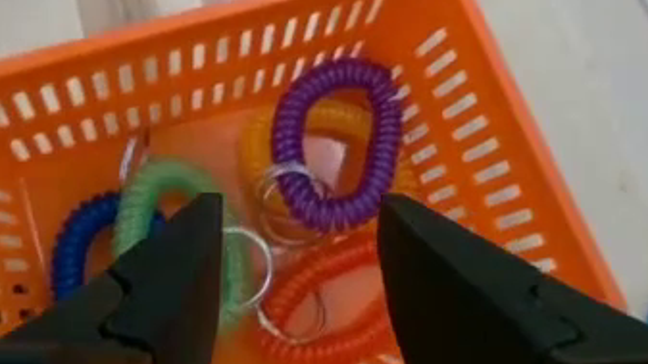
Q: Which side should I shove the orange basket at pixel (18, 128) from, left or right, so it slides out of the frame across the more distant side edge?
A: left
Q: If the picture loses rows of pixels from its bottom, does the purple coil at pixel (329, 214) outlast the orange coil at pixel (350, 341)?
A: yes
